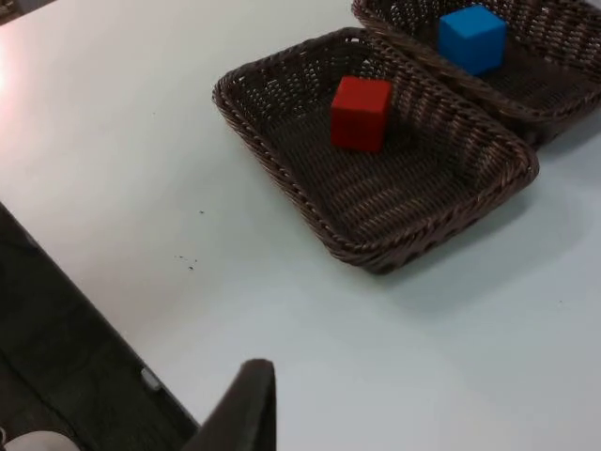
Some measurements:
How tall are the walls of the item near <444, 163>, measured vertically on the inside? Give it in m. 0.052 meters.
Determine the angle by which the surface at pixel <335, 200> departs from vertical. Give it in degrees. 88 degrees.
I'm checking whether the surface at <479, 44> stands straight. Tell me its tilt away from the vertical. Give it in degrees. 4 degrees.
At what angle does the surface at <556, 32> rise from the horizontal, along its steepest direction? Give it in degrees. 72 degrees.
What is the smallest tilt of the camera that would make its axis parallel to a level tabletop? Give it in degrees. 48 degrees.
